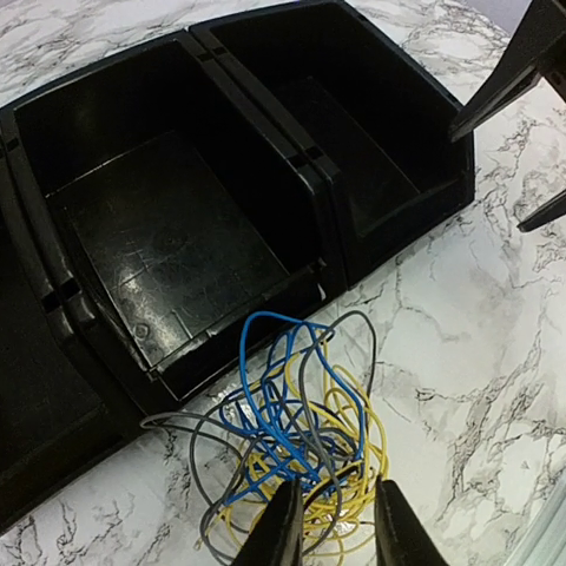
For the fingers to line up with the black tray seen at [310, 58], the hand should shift 21 mm left.
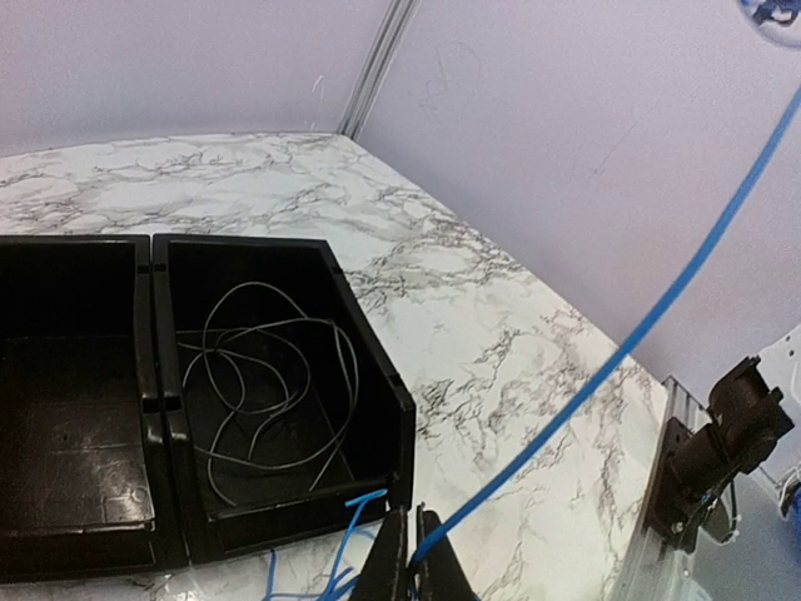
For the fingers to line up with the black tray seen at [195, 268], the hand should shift 135 mm left.
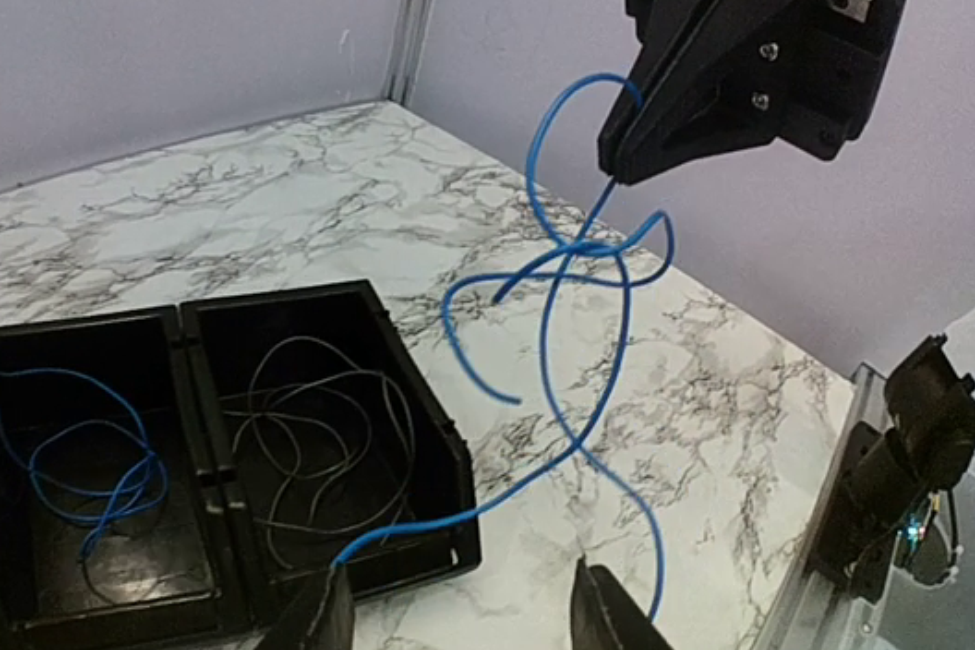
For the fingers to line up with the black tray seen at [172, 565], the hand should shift 151 mm left.
